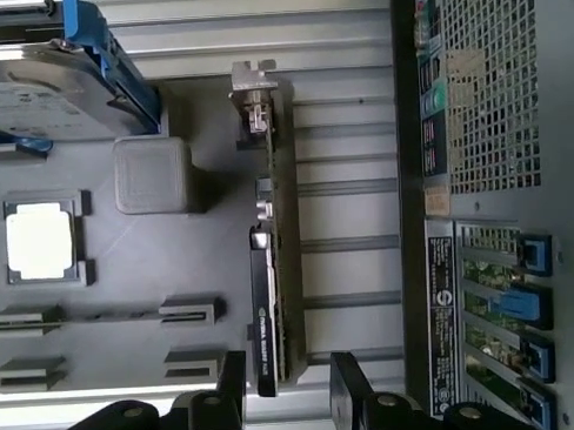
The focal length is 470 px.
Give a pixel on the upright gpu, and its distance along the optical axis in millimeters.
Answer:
(274, 232), 245 millimeters

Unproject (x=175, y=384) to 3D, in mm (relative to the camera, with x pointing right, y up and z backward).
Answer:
(-78, -118, -317)

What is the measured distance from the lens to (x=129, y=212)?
17.6cm

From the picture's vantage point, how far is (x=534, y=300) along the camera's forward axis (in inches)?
7.30

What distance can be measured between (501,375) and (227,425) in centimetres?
19.3

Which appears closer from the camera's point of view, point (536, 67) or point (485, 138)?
point (536, 67)

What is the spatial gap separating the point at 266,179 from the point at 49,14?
4.85 inches

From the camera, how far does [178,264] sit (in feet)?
1.024

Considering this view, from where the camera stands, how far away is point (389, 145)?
32.7cm

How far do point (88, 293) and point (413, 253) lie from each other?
21.9 cm

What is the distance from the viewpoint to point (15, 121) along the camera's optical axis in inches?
9.68

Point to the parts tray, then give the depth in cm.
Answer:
(117,277), 30.9 cm

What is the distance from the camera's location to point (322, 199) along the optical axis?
325 millimetres

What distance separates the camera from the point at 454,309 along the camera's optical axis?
1.020ft

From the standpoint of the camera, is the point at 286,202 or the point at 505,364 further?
the point at 286,202

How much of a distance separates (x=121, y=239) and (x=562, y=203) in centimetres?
25.2

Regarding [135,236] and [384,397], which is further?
[135,236]

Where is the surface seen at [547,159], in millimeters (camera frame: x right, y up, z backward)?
(97, 21, -180)

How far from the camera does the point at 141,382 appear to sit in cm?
31.3
